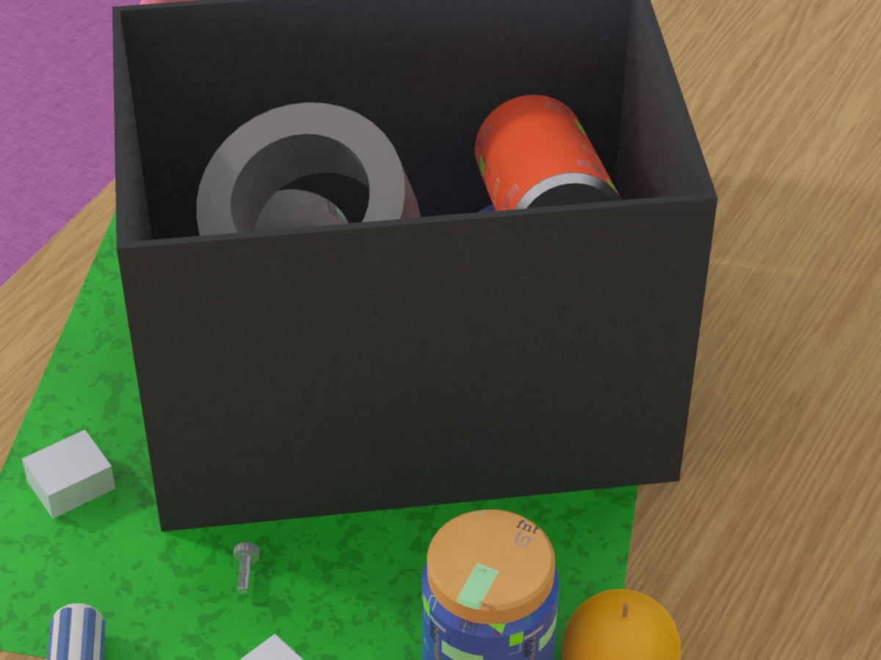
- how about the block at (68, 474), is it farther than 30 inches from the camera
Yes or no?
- yes
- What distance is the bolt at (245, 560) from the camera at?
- 43.1 inches
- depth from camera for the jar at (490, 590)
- 37.8 inches
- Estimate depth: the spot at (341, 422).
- 42.3 inches
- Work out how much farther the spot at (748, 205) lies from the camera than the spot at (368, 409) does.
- 9.7 inches
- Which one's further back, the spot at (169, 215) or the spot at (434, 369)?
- the spot at (169, 215)
